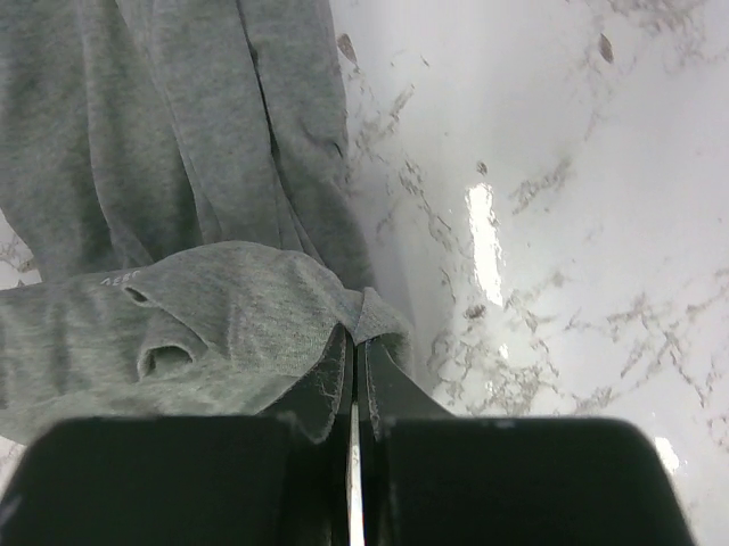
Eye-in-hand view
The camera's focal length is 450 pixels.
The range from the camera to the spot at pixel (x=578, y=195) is 239 mm.
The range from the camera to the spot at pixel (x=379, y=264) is 261 mm.
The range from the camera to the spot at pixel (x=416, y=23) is 223 mm.
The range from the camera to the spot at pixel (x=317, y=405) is 83 mm.
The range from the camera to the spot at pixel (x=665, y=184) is 232 mm.
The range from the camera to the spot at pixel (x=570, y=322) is 260 mm.
